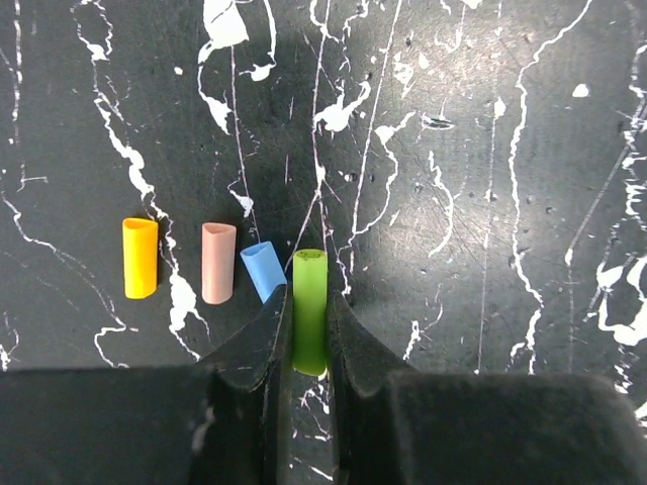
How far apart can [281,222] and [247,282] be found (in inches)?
1.18

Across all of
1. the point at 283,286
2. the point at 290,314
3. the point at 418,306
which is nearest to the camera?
the point at 290,314

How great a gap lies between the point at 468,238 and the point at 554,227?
0.106ft

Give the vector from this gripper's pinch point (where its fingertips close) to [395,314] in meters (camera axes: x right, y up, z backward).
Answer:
(0.035, -0.010, -0.017)

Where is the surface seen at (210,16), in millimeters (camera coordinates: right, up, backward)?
(-35, 75, -129)

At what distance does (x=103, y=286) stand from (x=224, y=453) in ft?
0.478

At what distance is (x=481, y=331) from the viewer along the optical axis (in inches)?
6.58

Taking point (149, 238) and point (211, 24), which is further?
point (149, 238)

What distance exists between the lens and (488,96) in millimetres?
134

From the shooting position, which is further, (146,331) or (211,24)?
(146,331)

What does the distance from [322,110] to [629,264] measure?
13.3 cm

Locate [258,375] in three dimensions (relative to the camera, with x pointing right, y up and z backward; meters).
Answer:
(-0.010, -0.023, -0.069)

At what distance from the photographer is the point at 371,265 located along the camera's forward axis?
0.158 m

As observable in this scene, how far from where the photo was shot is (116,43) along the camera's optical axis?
133 mm

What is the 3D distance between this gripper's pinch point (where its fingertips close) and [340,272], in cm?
1.8

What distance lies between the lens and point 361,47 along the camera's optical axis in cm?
13.0

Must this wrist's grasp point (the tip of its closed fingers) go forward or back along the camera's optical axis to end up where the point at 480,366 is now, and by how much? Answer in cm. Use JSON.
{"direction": "forward", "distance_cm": 2.4}

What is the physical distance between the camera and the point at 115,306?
171 mm

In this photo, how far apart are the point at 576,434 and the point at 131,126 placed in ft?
0.503

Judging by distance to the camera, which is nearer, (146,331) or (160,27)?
(160,27)

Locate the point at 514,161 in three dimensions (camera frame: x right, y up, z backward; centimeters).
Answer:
(7.1, 3.0, -14.1)

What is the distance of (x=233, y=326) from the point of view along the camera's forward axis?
0.172m

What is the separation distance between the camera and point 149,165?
14.8cm

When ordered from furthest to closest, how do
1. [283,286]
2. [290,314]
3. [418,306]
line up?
[418,306] > [283,286] > [290,314]

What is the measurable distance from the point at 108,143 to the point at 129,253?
41mm

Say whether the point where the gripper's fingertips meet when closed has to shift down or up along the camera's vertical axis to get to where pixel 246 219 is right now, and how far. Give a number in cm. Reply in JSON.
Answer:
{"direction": "up", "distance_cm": 2.9}

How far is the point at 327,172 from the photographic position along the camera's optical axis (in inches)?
5.73
